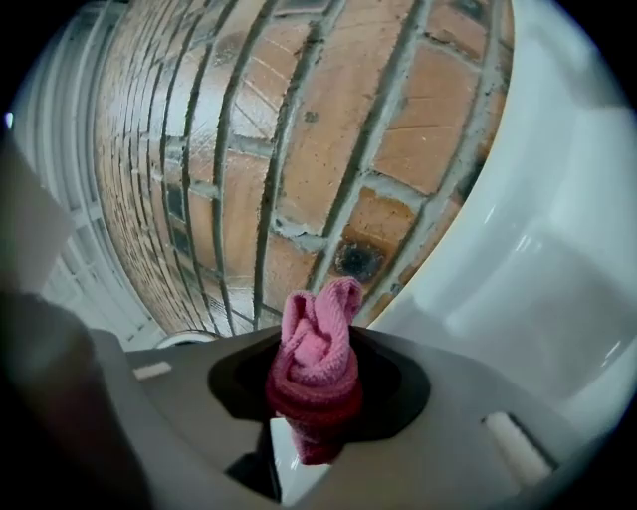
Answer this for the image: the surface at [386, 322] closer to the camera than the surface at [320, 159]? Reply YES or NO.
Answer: NO
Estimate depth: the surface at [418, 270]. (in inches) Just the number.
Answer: 4.5
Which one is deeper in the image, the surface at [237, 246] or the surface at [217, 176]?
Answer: surface at [237, 246]
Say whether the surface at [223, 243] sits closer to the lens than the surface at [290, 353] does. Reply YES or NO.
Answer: NO
